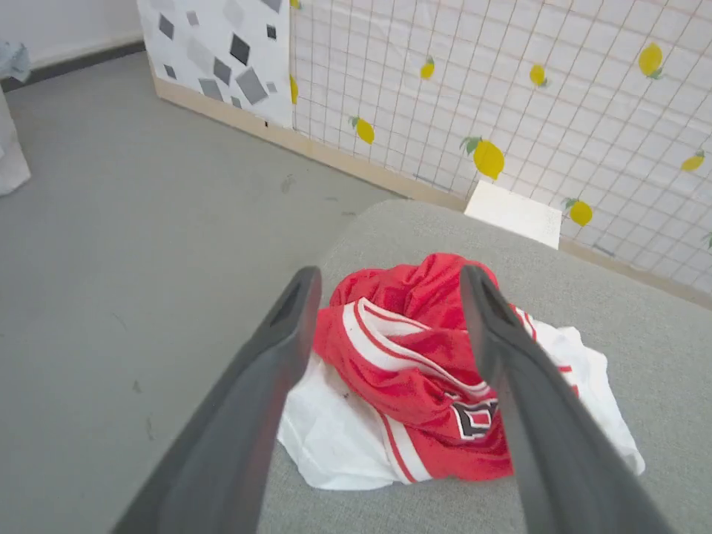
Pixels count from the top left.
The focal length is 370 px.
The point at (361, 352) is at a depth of 24 cm.
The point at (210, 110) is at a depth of 120 cm.
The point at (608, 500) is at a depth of 5 cm.
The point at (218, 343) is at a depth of 71 cm.
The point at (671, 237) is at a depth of 79 cm.
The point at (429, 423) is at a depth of 23 cm.
